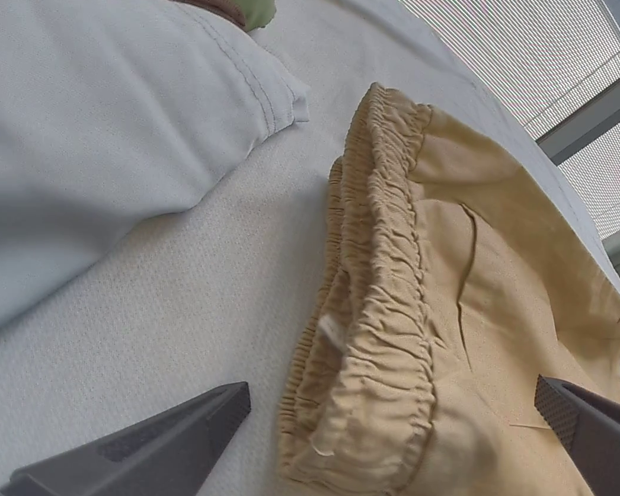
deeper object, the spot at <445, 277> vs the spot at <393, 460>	The spot at <445, 277>
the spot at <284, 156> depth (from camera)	16 centimetres
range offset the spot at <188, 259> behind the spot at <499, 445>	4 centimetres
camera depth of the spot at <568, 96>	86 centimetres
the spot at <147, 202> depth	10 centimetres
